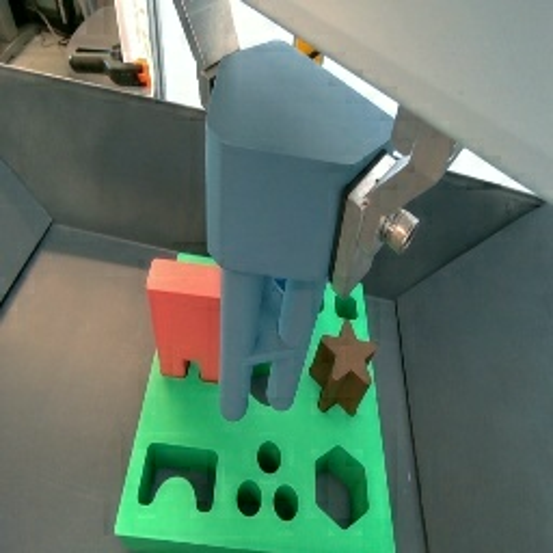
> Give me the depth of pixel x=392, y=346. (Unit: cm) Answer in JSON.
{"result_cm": 44.6}
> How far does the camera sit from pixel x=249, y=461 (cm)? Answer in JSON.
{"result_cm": 30.1}
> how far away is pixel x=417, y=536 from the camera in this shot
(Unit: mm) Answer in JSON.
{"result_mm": 334}
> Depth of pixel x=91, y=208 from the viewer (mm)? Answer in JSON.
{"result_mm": 459}
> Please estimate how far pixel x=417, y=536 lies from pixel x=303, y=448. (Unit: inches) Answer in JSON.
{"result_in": 5.5}
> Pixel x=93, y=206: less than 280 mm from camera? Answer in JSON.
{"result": false}
